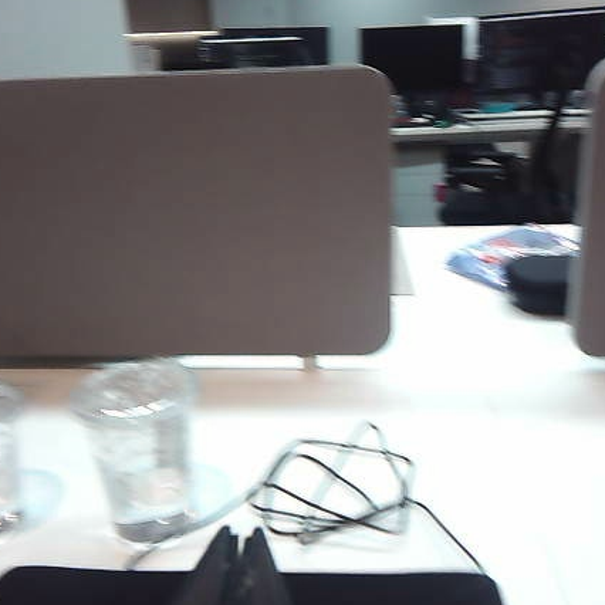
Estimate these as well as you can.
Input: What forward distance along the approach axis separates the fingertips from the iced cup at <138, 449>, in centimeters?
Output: 28.3 cm.
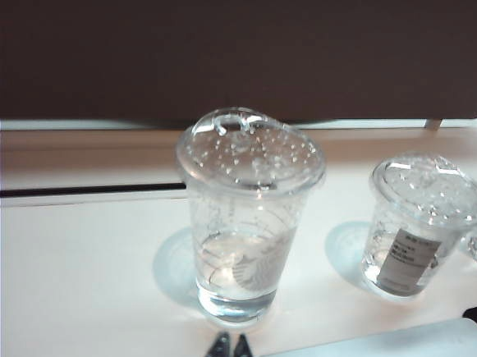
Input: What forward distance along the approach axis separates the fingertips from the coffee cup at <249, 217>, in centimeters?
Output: 12.2 cm.
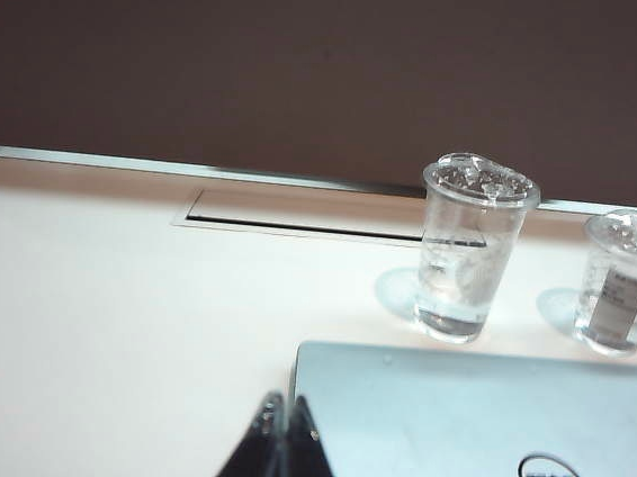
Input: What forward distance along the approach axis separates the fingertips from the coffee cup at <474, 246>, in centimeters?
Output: 28.3 cm.
